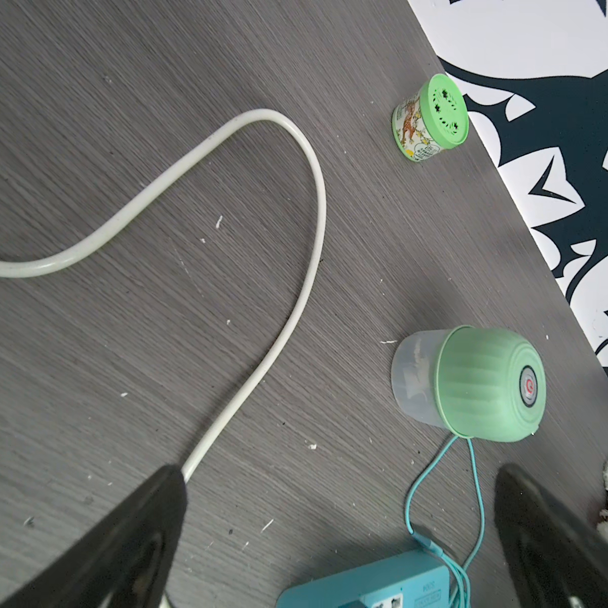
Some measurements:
range to the blue power strip from gripper tips: 252 millimetres
